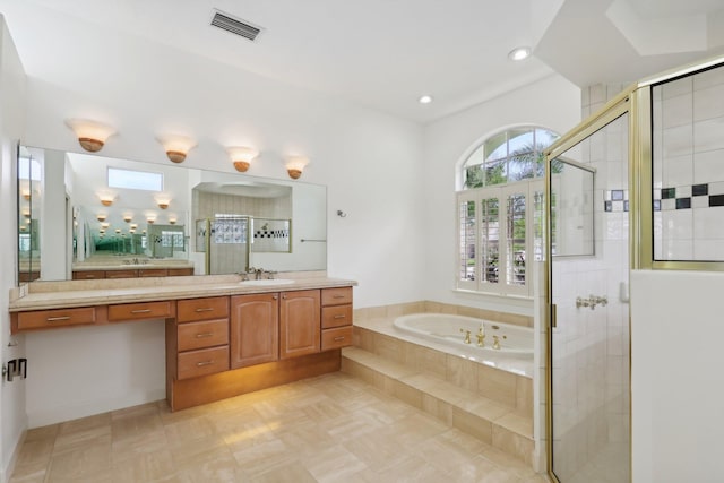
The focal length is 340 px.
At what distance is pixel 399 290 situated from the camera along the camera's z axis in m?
4.32

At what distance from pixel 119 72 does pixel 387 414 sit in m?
3.27

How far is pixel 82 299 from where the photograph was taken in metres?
2.08

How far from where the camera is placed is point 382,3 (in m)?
2.30

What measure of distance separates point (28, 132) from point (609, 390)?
3.73m

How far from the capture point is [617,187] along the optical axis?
1.51 meters

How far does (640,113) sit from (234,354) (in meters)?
2.75

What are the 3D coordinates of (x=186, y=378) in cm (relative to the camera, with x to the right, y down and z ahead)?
(-126, 98, 246)

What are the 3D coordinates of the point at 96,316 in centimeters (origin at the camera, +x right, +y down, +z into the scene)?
(-165, 46, 213)

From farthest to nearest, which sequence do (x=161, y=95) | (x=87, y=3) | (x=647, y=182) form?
(x=161, y=95) → (x=87, y=3) → (x=647, y=182)

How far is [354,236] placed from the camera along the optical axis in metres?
3.95

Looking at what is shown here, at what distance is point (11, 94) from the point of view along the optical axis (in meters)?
1.91

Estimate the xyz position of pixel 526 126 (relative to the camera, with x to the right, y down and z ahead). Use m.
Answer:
(1.69, -1.18, 3.52)

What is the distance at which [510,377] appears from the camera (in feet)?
7.62

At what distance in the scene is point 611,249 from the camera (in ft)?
5.38

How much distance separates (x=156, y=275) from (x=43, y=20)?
1.90m

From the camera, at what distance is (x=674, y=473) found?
108 centimetres

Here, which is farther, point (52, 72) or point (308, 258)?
point (308, 258)

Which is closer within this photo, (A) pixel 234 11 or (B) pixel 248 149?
(A) pixel 234 11

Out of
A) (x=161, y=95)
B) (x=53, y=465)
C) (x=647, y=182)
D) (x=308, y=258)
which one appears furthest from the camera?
(x=308, y=258)

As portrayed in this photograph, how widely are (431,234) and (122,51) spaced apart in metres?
3.58

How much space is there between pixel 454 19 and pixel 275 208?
2.18m

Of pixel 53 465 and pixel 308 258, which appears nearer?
pixel 53 465
